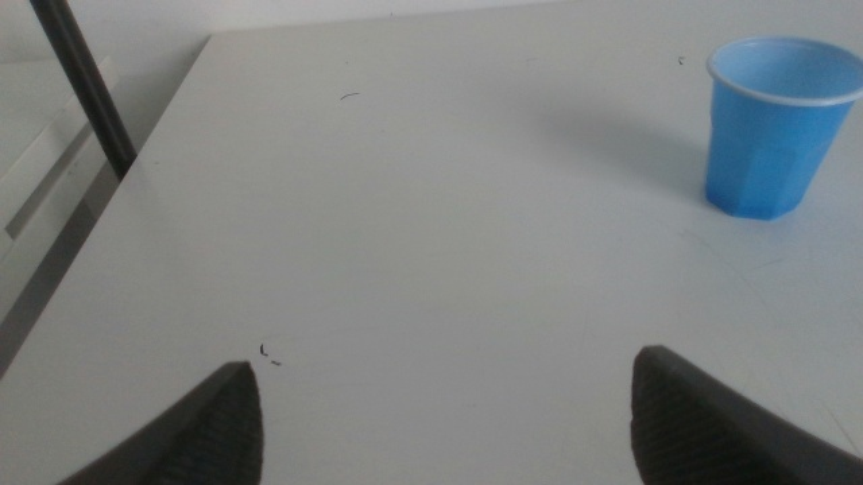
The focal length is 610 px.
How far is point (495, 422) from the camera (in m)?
0.251
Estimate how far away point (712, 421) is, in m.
0.089
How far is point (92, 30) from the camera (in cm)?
59.3
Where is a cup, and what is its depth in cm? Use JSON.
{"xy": [786, 78], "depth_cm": 32.3}
